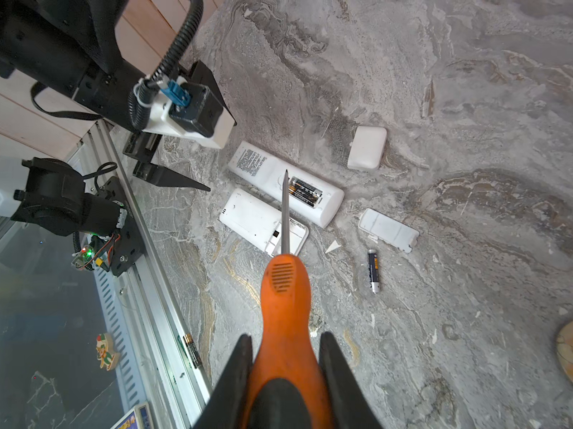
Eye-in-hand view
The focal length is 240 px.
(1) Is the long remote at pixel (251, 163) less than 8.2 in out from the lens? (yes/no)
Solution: no
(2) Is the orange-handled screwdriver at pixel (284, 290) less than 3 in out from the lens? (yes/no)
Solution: no
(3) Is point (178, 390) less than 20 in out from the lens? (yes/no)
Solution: yes
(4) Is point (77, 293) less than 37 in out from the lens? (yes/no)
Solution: yes
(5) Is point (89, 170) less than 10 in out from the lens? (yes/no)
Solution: no
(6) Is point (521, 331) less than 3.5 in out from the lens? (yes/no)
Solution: no
